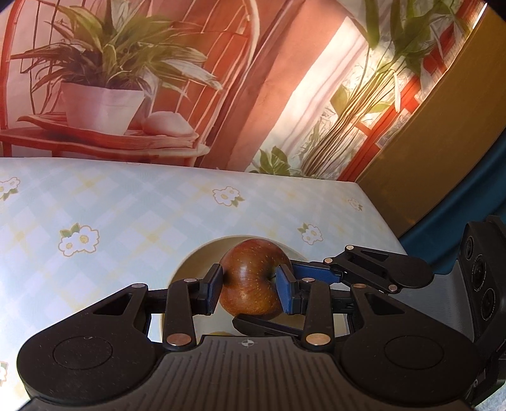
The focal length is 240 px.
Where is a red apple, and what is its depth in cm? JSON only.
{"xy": [248, 291], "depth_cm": 14.5}
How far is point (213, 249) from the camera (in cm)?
22.8
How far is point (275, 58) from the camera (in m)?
0.322
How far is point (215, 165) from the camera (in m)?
0.485
